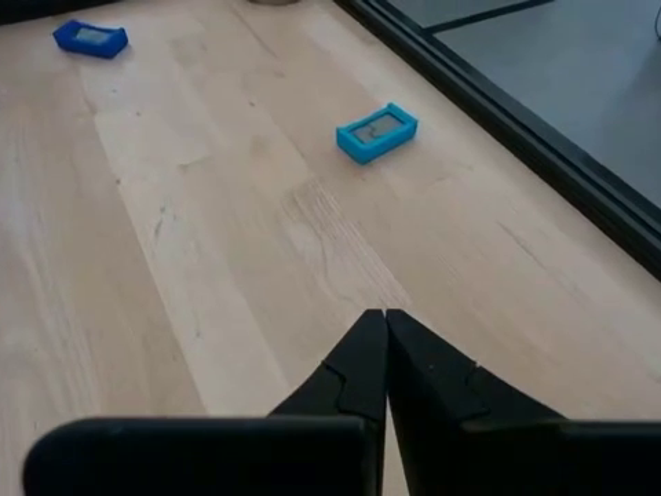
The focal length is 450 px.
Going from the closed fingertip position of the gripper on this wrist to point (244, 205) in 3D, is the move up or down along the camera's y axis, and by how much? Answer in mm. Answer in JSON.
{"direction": "up", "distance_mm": 51}

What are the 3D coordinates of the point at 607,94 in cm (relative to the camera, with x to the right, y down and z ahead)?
(119.0, -65.8, 187.6)

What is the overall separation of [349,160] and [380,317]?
0.285 m

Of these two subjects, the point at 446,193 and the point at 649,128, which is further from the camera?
the point at 649,128

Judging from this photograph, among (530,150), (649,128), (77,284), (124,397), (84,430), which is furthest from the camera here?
(649,128)

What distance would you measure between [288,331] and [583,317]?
0.623 feet

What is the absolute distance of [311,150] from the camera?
0.377 m

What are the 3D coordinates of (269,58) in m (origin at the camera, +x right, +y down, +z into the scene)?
(-0.063, -0.195, 0.460)

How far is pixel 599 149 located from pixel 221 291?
180.4 cm

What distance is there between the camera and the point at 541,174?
0.358m

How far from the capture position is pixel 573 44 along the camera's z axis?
2.112 m

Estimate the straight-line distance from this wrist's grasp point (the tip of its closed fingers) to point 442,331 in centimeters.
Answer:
18.2

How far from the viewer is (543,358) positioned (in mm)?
267

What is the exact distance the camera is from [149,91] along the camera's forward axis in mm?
424

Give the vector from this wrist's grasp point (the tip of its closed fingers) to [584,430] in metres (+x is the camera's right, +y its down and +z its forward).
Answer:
(0.007, -0.005, -0.075)

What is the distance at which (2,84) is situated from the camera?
0.429m

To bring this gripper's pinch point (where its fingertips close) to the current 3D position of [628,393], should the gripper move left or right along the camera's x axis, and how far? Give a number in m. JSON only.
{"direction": "right", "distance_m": 0.161}

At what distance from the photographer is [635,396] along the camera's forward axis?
25.3 cm

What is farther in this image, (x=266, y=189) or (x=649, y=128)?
(x=649, y=128)

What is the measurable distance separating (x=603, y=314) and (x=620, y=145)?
1.742 meters

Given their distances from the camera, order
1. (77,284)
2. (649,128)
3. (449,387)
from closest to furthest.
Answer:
(449,387) < (77,284) < (649,128)

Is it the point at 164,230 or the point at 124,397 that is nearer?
the point at 124,397

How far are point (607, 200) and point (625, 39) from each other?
2.418 m

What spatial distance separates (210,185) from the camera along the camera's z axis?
13.82 inches

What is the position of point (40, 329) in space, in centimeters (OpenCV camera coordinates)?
(-17.8, 5.1, 27.5)

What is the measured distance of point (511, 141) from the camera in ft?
1.238

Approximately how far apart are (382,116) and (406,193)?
0.264 feet
